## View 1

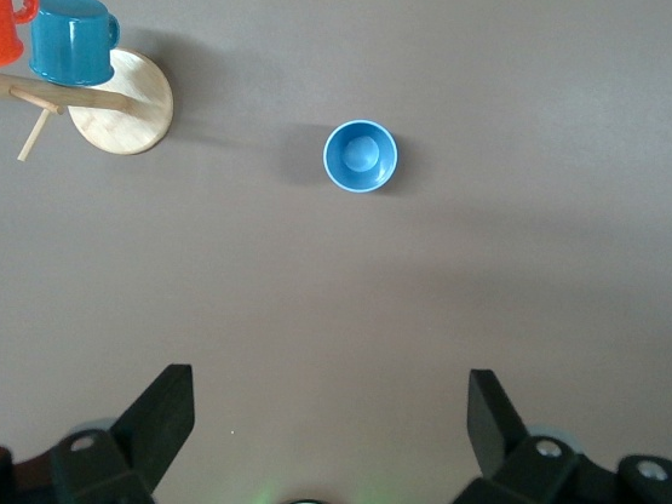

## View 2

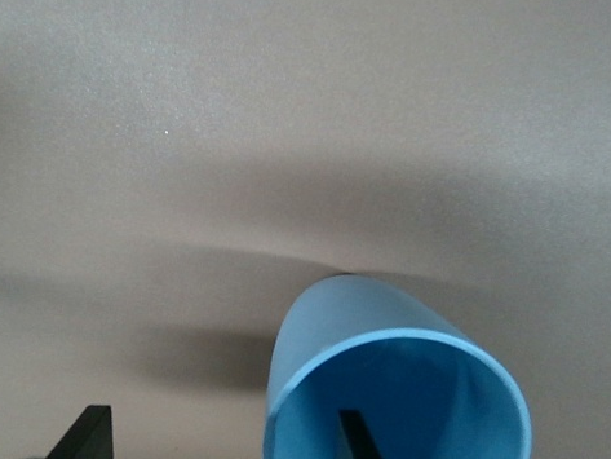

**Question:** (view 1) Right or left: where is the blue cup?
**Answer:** Left

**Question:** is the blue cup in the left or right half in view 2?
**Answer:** Right

